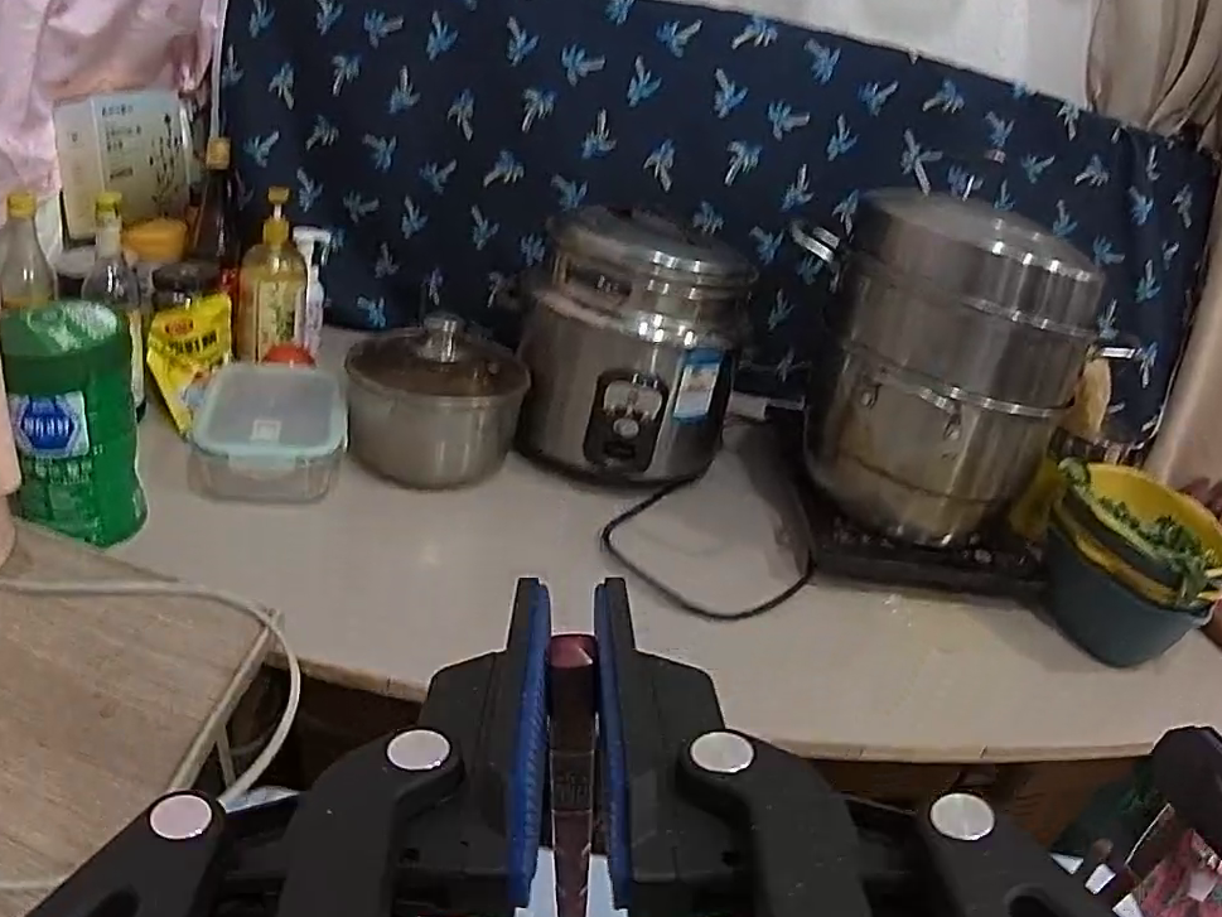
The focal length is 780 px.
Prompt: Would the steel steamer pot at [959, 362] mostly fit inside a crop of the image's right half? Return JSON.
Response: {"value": "yes"}

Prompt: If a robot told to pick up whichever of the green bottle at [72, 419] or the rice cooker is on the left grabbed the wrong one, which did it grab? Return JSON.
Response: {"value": "the rice cooker"}

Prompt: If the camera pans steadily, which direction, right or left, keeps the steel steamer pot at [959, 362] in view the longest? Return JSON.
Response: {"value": "right"}

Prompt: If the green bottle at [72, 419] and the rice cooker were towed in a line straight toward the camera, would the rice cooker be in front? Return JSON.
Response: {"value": "no"}

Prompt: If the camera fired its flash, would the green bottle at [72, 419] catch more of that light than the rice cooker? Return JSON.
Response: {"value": "yes"}

